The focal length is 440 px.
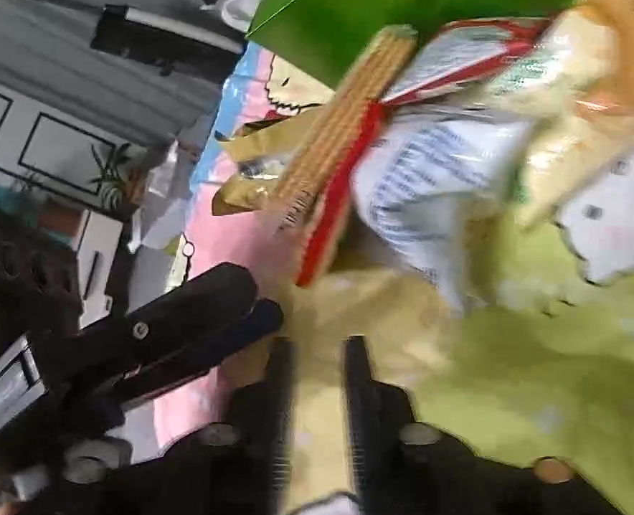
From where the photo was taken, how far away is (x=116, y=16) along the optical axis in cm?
104.7

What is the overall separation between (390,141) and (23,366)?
0.451ft

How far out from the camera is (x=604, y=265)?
0.380ft

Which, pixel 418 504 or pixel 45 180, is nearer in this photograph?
pixel 418 504

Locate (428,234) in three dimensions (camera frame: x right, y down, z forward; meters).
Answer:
(0.036, -0.007, 0.139)

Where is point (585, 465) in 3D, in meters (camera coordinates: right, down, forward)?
(0.074, 0.059, 0.097)

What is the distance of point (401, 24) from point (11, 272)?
8.61 inches

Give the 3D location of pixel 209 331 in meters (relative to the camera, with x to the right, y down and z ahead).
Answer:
(-0.034, 0.023, 0.135)

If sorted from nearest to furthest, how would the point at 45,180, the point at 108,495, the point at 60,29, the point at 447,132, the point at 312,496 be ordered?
the point at 108,495, the point at 447,132, the point at 312,496, the point at 60,29, the point at 45,180

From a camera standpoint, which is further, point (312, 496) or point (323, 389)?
point (323, 389)

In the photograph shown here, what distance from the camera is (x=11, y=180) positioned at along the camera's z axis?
182.0 cm

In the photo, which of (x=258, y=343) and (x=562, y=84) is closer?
(x=562, y=84)

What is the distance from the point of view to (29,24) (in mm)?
1362

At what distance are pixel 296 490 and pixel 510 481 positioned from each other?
5.30 inches

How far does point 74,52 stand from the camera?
1.54 meters

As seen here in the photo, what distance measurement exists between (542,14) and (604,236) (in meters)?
0.10

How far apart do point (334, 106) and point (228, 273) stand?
89mm

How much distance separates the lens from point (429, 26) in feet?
0.61

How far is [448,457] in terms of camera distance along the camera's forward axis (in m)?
0.08

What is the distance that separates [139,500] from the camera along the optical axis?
70mm

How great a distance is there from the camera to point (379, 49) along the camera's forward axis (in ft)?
0.59

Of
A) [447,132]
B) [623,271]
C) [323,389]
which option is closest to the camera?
[623,271]

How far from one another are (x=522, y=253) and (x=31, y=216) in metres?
2.26
